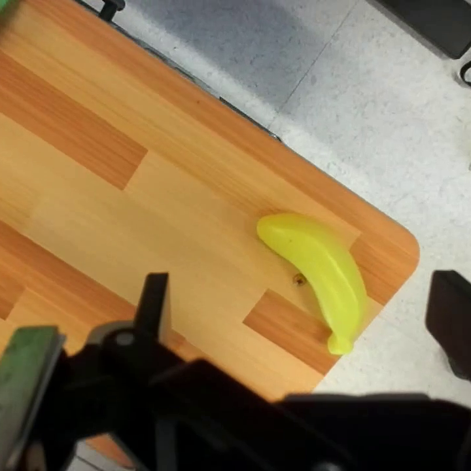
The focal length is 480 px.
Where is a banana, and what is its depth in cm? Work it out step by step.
Pixel: (296, 236)
Opposite edges: (284, 213), (359, 334)
Apparent size = sqrt((359 - 284)^2 + (334 - 213)^2) = 142 px
True size ≈ 9.2 cm
Depth = focal length * true size / apparent size = 480 * 9.2 / 142 = 31.1 cm
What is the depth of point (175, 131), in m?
0.285
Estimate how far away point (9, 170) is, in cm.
29.9
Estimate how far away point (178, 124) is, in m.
0.284
